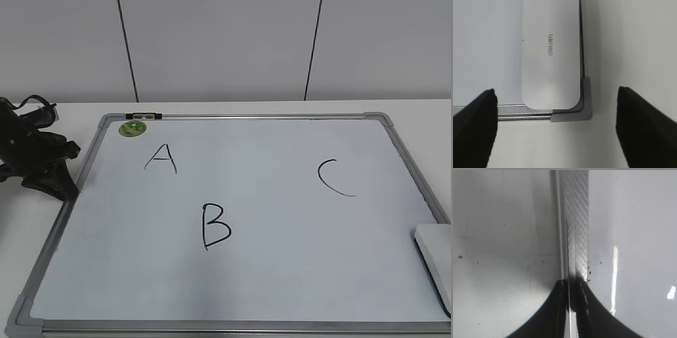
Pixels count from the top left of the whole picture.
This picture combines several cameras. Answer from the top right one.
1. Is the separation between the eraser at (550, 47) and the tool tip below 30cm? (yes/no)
Yes
